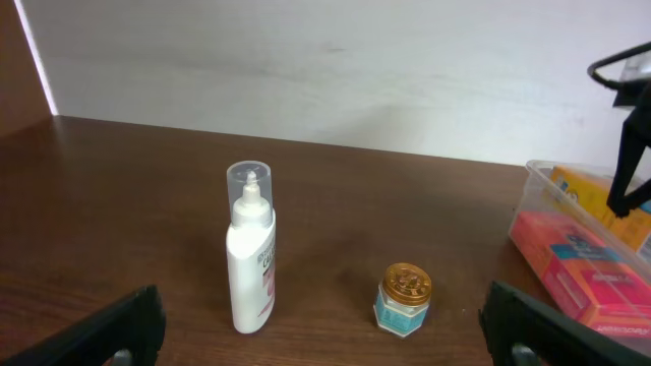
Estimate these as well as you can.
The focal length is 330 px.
[request] Does the small gold-lidded jar lie left or right of the jaws?
A. right
B. left
[reply] A
[request] would 79 millimetres of forward travel leave the gripper short of the container @ [597, 288]
A. Yes
B. No
[reply] A
[request] How deep is the white bottle relative to the fingertips, in the gripper's pointing direction?
A. 118 millimetres
B. 65 millimetres
C. 215 millimetres
D. 389 millimetres
[reply] A
[request] does the tool need to go right to center on the white bottle
A. No
B. Yes
[reply] A
[request] To grab the container @ [597, 288], do I steer left or right?
A. left
B. right
[reply] B
